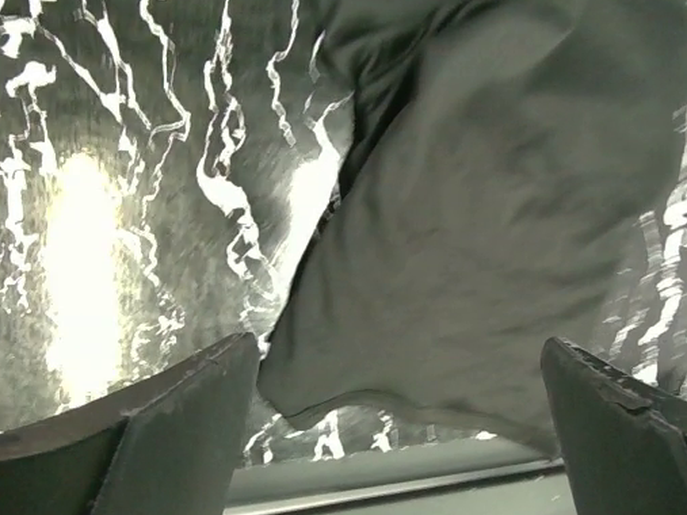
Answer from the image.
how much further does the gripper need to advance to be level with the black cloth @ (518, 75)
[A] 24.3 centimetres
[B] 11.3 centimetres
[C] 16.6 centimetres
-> [A]
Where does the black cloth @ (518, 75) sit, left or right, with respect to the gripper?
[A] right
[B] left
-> [A]
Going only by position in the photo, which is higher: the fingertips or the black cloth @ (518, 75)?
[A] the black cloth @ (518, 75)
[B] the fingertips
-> [A]
